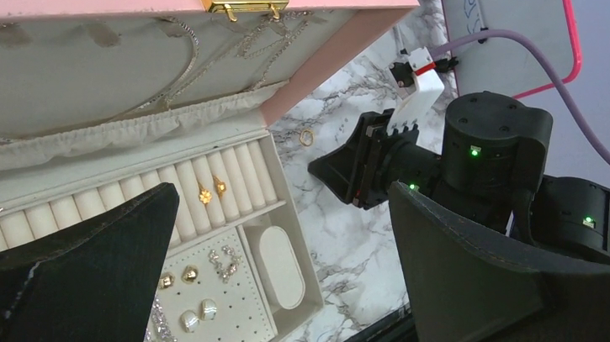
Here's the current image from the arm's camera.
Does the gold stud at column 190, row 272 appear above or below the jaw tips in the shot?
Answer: below
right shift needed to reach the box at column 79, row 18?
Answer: no
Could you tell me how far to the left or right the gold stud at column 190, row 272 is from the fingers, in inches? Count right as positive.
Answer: -2.8
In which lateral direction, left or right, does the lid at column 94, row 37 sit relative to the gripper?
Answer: left
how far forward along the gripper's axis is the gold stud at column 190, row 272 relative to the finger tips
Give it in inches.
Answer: 0.7
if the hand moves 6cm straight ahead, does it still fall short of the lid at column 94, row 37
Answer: no
